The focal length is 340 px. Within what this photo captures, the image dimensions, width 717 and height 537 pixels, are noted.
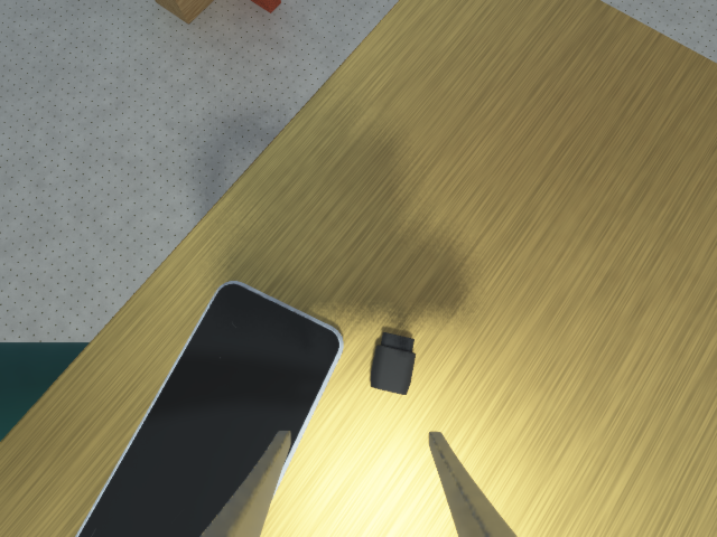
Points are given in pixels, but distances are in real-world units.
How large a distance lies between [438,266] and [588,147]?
0.122 metres

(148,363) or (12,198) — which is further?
(12,198)

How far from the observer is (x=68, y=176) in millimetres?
1221

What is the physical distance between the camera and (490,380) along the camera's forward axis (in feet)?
0.595

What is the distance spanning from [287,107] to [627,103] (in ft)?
4.087

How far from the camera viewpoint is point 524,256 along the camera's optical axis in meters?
0.196

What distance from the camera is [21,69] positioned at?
51.94 inches

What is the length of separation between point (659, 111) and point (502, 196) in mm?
118

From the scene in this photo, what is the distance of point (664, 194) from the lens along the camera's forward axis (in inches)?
7.99

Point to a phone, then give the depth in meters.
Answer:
(217, 415), 0.171 meters

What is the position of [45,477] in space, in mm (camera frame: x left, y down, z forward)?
(159, 106, 173)

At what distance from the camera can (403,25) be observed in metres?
0.231

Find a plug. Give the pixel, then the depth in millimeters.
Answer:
(393, 364), 173 millimeters

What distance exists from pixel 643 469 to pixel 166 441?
239 millimetres

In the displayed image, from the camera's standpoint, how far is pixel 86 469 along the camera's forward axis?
0.571 feet

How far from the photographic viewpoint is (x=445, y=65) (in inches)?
8.80

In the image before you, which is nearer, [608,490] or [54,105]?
[608,490]

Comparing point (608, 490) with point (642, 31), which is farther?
point (642, 31)

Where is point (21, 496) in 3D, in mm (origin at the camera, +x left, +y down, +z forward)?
(169, 115, 172)
